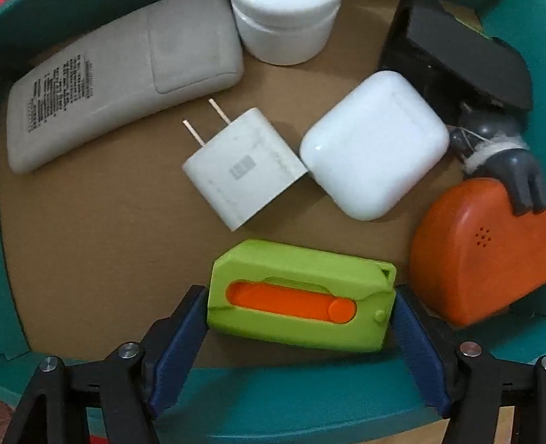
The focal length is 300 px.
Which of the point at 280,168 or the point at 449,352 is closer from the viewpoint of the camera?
the point at 449,352

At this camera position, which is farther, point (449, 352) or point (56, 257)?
point (56, 257)

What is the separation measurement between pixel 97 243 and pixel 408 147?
5.37 inches

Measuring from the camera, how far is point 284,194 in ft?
0.389

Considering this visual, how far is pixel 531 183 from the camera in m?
0.077

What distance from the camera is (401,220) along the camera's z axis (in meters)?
0.118

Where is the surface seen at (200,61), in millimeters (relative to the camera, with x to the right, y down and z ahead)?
(-29, -60, 102)

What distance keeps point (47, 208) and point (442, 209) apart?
179 millimetres

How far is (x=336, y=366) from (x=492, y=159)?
0.342 feet

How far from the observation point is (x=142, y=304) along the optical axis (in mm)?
124

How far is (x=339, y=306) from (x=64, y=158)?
0.459 ft

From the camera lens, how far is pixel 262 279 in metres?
0.101

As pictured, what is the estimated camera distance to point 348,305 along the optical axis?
0.330ft

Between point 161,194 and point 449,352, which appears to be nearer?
point 449,352

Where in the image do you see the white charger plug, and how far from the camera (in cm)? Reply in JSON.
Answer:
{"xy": [244, 171], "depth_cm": 10.0}

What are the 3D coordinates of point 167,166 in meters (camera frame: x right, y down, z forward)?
(-0.044, -0.023, 0.119)

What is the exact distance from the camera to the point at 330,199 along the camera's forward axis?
11.8 centimetres

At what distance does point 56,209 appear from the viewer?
122mm

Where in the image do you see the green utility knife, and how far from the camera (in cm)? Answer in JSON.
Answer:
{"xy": [303, 298], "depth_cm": 10.2}
